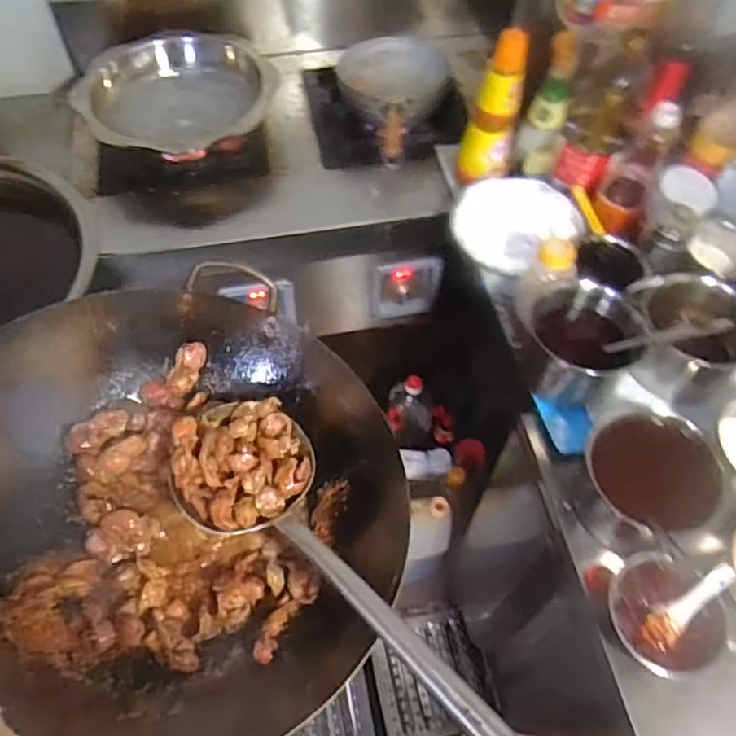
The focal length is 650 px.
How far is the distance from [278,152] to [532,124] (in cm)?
46.1

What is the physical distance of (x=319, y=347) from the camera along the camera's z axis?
68.3cm

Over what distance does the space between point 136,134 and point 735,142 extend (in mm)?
998

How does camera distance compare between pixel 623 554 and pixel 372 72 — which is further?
pixel 372 72

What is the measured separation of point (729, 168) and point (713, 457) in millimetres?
515

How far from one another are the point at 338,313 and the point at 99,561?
0.883 meters

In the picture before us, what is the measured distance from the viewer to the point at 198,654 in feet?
1.848

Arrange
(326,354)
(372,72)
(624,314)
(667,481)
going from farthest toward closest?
(372,72) > (624,314) > (667,481) > (326,354)

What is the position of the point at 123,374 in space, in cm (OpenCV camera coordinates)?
(-25.2, 0.7, 66.7)

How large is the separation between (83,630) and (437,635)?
1.117 meters

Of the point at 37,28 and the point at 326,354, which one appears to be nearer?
the point at 326,354

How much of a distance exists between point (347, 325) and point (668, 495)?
79.1cm

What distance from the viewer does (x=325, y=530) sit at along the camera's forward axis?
648 millimetres

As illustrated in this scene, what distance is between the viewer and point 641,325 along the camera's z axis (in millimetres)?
882

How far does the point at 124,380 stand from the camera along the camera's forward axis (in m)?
0.668

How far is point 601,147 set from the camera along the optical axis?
1037mm

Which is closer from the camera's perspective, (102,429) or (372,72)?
(102,429)

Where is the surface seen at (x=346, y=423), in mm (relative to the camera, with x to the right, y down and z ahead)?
(-23, 57, 677)

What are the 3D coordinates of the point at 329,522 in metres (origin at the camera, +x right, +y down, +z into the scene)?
(-0.039, 0.152, 0.649)

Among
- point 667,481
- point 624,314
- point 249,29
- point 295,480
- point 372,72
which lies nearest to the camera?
point 295,480

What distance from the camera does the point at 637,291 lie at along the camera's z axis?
3.121 feet

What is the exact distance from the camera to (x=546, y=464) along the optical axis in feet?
2.866

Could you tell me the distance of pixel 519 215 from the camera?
1073 millimetres
